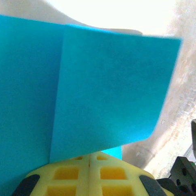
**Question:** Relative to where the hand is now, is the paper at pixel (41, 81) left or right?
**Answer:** Left.

